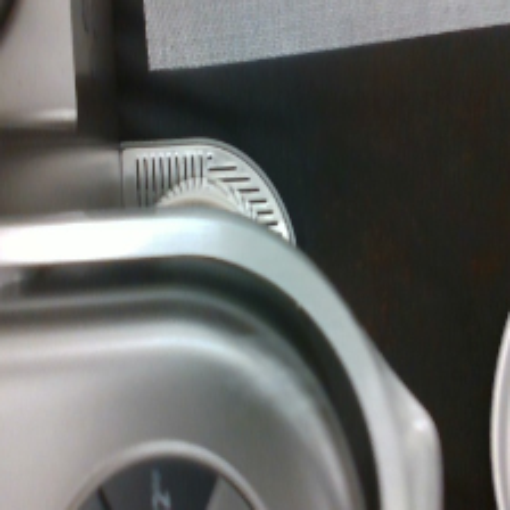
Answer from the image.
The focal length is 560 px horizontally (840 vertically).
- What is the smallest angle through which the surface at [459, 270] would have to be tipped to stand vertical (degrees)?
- 90 degrees.
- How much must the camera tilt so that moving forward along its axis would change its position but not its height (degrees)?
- 81 degrees.
